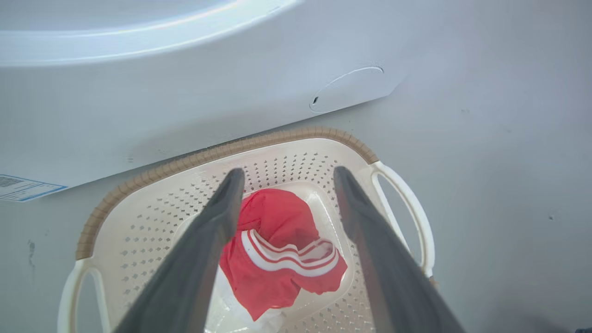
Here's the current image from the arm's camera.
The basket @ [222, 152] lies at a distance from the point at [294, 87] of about 118 mm.
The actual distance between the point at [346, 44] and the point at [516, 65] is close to 524 mm.
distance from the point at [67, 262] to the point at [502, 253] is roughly 695 mm
